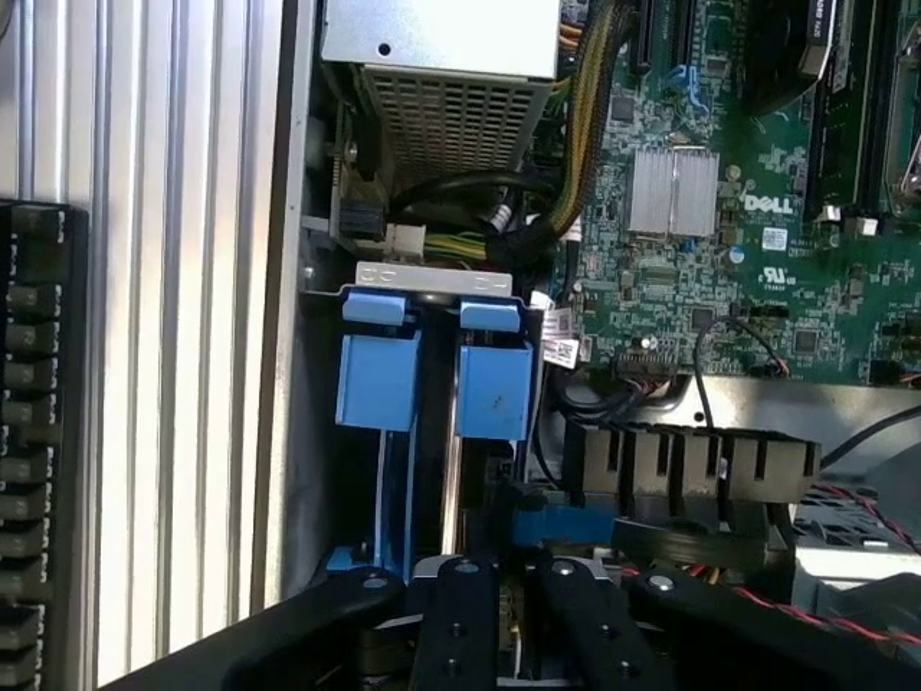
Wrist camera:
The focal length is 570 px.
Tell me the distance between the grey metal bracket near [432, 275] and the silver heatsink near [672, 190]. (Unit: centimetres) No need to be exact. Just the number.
18
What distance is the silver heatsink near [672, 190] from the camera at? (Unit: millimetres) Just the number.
290
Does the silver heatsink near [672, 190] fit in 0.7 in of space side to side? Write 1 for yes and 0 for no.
0
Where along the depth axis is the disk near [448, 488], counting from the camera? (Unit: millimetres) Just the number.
172
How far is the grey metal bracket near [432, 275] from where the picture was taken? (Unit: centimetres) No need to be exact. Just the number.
16
